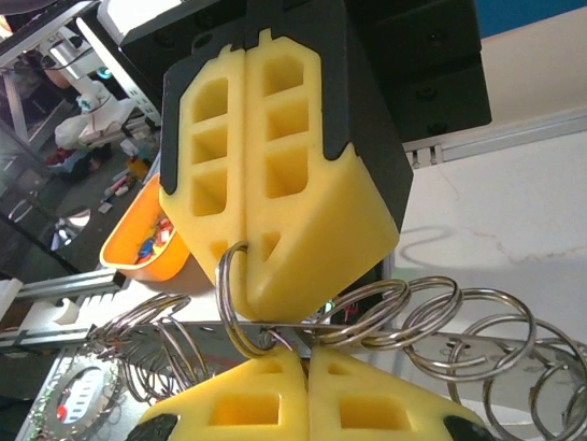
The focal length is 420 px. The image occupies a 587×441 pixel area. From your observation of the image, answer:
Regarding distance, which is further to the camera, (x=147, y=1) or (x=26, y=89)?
(x=26, y=89)

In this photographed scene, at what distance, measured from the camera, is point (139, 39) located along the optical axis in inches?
4.93

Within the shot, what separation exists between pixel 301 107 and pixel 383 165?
0.89 inches

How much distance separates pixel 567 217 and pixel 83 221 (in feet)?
9.340

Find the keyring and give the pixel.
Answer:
(339, 330)

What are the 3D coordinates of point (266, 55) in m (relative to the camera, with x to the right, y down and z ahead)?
(-0.006, -0.038, 0.096)

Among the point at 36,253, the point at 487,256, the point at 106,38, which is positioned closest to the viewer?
the point at 106,38

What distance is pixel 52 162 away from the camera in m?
3.311

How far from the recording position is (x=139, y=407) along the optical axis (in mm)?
598

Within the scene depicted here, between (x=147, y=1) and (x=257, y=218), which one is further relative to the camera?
(x=147, y=1)

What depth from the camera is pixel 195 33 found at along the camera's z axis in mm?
121

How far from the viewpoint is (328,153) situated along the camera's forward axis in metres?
0.081

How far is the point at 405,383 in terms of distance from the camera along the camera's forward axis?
7.3cm

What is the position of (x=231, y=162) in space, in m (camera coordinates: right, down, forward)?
(-0.013, -0.013, 0.093)

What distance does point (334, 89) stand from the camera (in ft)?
0.276

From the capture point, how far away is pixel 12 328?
32.46 inches

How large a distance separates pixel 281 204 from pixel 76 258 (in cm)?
273.2

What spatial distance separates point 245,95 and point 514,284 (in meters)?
0.483
